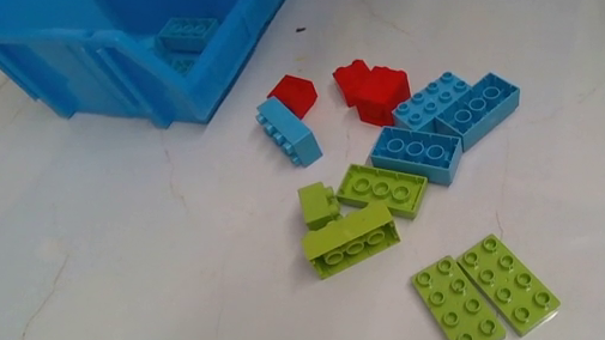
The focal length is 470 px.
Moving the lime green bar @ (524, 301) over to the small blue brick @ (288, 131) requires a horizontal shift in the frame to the left.
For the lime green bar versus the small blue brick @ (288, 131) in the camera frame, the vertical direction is down.
